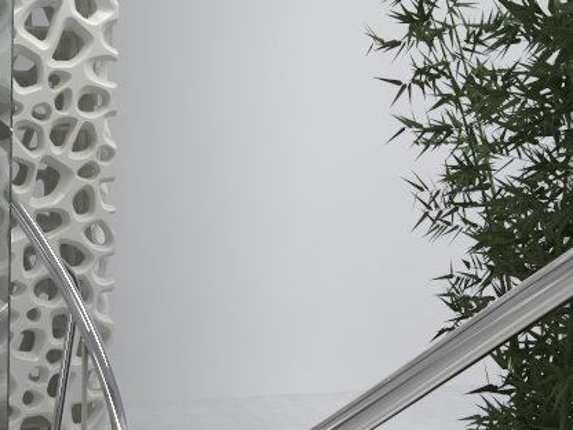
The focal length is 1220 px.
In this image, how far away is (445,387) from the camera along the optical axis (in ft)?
29.7

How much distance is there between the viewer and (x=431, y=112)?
351 inches

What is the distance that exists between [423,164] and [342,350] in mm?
1459

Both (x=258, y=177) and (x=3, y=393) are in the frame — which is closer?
(x=3, y=393)

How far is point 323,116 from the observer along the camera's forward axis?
8.60 meters

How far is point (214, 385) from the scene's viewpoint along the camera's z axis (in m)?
8.44

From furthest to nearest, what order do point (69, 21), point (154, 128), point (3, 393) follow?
point (154, 128) → point (69, 21) → point (3, 393)

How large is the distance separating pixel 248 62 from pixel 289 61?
1.00 ft

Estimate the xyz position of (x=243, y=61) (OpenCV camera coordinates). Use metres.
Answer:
(-0.30, -1.05, 8.35)

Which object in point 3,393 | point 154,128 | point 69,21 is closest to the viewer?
point 3,393

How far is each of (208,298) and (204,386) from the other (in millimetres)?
608

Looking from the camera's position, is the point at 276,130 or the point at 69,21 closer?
the point at 69,21

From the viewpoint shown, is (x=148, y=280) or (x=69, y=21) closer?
(x=69, y=21)

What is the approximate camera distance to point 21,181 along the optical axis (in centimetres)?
673

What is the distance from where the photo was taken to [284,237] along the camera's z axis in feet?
28.1

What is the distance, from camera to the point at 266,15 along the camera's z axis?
840 cm

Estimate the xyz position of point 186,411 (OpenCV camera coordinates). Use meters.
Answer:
(-0.66, 1.28, 8.02)

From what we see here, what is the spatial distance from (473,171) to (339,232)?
4.43 metres

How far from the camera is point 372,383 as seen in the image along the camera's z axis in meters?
8.90

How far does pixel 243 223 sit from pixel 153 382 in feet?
4.07

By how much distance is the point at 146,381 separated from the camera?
825cm

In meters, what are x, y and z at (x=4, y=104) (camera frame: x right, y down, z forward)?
(-0.22, -0.09, 0.95)

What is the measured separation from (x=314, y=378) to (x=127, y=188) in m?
1.93
